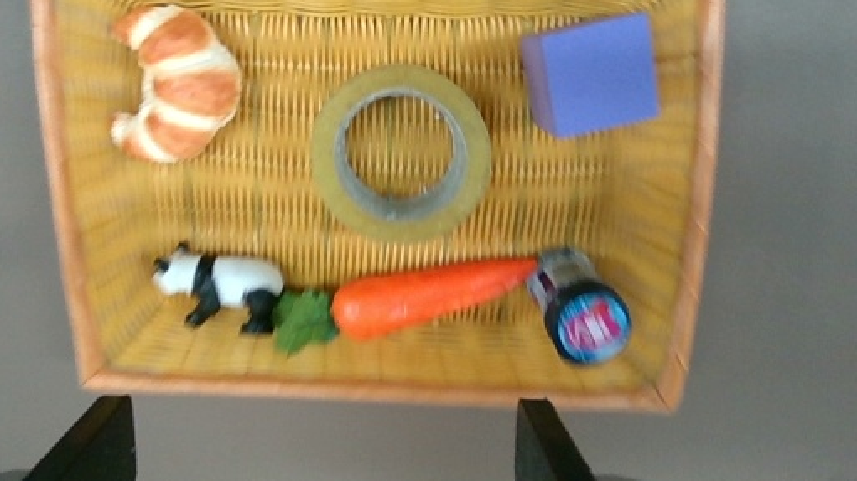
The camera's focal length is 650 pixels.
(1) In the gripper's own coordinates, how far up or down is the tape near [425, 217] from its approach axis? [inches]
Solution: The up/down move of the end effector in its own frame that lines it up with the tape near [425, 217] is 1.0 inches up.
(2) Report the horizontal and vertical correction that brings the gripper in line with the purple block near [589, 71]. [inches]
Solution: Move the gripper 5.4 inches right and 4.4 inches up.
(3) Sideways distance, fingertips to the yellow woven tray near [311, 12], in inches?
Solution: Estimate: 1.0 inches left.
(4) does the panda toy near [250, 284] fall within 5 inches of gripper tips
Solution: no
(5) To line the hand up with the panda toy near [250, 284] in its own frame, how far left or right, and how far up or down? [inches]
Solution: The sideways and vertical offset from the gripper's axis to the panda toy near [250, 284] is 2.7 inches left and 1.0 inches down.
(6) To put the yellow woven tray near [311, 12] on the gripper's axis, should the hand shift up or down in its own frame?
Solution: In the gripper's frame, the vertical direction toward the yellow woven tray near [311, 12] is up.
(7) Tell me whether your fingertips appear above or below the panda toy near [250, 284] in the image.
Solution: The fingertips appear below the panda toy near [250, 284] in the image.
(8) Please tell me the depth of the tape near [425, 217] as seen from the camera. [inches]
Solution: Approximately 16.1 inches.
